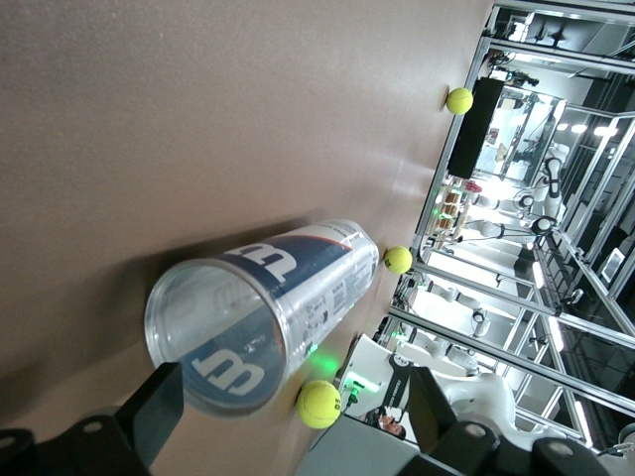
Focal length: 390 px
Query: Along the optical axis, what's the offset from pixel (219, 104) to pixel (513, 427), in millimetres?
Result: 625mm
Query: What's the distance to pixel (250, 29) from the camera position, in millimetres?
Result: 183mm
Query: Find which of pixel (363, 70) and pixel (124, 284) lies farther from the camera.
Result: pixel (363, 70)
